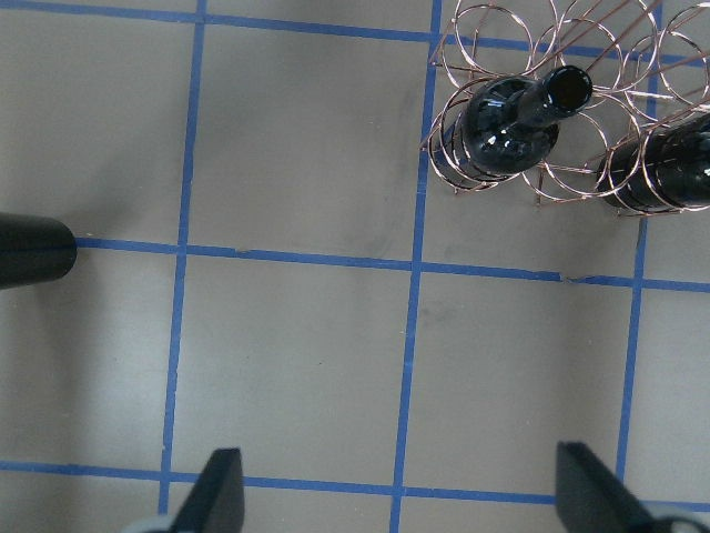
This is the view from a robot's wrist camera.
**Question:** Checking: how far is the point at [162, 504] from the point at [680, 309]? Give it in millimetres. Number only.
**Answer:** 584

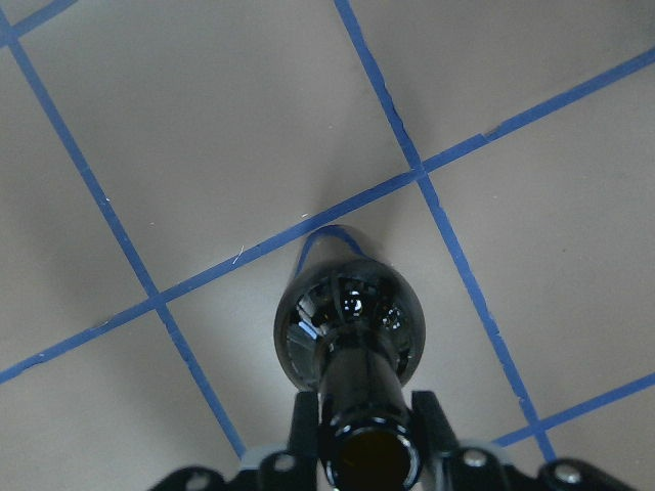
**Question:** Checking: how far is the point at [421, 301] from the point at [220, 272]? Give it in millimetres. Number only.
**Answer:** 166

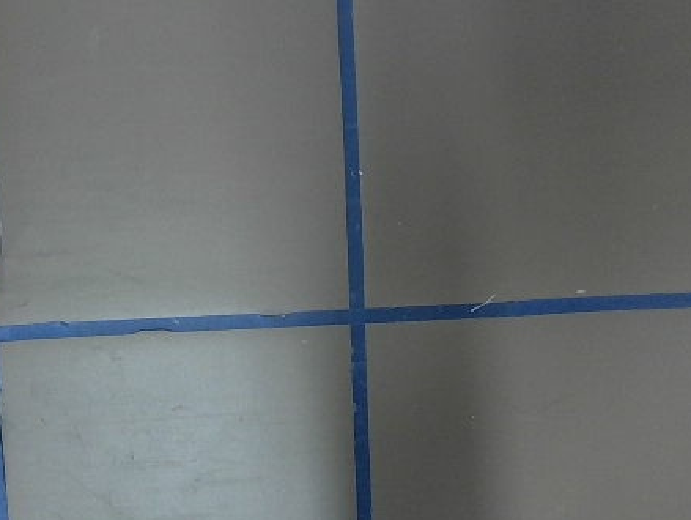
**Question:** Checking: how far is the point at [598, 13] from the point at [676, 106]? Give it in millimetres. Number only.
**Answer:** 77

